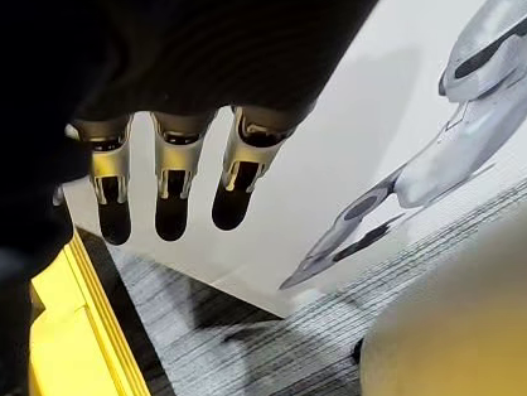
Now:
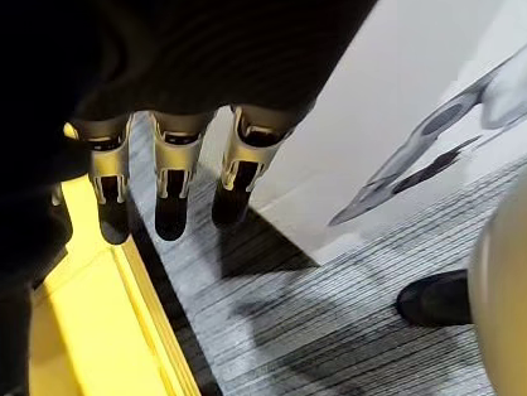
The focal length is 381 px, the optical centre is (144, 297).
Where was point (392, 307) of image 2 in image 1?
[352, 356]
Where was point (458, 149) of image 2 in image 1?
[386, 224]
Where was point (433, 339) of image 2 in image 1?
hidden
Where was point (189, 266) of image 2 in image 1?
[164, 317]
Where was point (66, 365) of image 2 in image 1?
out of view
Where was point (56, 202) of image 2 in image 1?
on the gripper
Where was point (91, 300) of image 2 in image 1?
[67, 356]
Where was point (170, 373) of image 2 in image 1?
out of view
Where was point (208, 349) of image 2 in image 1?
out of view
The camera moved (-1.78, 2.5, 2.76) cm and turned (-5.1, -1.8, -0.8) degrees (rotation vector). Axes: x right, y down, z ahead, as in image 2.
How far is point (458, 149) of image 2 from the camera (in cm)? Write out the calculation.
In image 1: (386, 224)
Lens distortion: small
Corrected for the turn = (386, 224) rotated by (5.1, 1.8, 0.8) degrees = (410, 190)
Shift in x = 410 - 458 = -48 px
Pixels from centre = 410 - 144 = 266 px
Depth = (focal length * move right - pixels from centre * move ahead) / shift = (381 * (-1.78) - 266 * 2.76) / (-48) = (-678.18 - 734.16) / (-48) = -1412.34 / (-48) = 29.4 cm
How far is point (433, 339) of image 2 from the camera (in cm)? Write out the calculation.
In image 1: hidden, so can't triangulate
Depth ~ 44.6 cm
